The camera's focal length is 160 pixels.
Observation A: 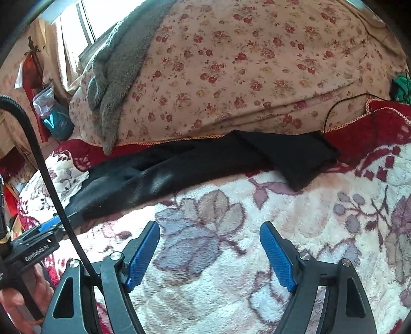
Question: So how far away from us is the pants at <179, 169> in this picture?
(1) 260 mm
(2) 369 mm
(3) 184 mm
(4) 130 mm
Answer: (1)

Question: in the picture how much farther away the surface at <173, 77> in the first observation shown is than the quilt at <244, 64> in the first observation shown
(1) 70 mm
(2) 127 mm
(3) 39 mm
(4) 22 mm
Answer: (1)

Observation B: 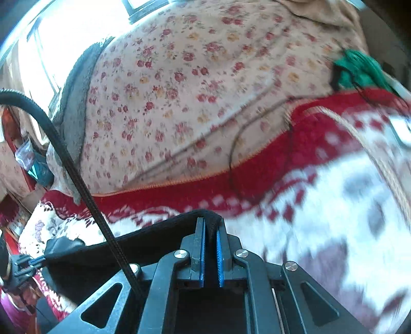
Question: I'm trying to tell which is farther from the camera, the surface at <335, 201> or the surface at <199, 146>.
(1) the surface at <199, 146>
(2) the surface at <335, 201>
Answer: (1)

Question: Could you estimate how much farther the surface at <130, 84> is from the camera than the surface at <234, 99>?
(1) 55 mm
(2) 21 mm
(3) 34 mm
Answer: (1)

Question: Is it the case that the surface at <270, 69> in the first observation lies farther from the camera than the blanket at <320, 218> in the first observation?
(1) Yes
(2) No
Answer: (1)

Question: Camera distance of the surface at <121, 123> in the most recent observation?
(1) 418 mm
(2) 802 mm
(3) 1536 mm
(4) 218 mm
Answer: (1)

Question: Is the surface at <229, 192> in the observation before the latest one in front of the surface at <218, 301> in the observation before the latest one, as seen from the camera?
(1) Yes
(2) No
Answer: (2)

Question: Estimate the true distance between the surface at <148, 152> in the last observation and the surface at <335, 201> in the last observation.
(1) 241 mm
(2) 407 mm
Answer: (2)

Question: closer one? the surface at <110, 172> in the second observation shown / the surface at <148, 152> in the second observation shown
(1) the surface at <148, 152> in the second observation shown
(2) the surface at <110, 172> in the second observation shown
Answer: (1)

